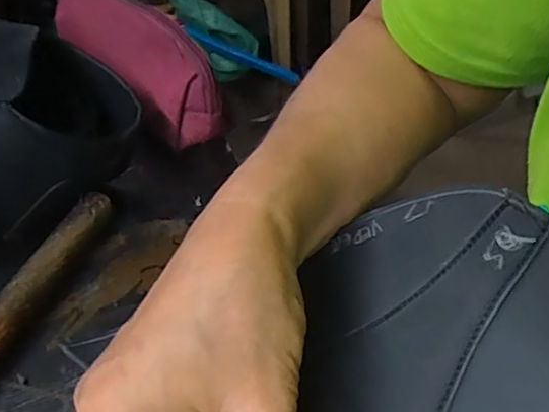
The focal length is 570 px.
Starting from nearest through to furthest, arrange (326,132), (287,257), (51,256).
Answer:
(287,257), (326,132), (51,256)

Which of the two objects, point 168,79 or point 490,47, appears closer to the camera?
point 490,47

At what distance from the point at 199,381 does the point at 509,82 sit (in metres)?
0.220

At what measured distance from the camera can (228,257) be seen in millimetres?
191

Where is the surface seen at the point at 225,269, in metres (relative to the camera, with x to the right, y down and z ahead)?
(-0.016, 0.021, 0.187)

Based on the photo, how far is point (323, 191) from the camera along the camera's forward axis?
0.242 metres

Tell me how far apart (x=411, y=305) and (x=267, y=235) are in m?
0.077

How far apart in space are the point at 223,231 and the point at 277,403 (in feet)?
0.197

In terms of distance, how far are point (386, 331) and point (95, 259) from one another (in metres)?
0.193

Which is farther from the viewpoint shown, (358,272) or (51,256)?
(51,256)

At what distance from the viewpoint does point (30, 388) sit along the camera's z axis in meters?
0.293

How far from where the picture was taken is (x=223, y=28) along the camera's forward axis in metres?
1.459

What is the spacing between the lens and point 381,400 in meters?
0.225

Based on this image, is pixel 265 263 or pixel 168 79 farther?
pixel 168 79

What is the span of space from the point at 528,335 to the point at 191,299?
12.2 centimetres

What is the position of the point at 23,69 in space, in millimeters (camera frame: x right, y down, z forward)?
(-145, -79, 321)

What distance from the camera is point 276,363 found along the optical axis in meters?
0.183

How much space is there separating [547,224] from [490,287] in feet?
0.104

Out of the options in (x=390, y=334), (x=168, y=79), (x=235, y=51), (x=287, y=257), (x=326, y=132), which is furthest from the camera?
(x=235, y=51)

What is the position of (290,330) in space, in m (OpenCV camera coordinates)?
(0.005, 0.041, 0.189)

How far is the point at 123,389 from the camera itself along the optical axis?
0.562 feet

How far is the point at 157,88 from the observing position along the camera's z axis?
421mm

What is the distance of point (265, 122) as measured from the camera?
166.7 cm
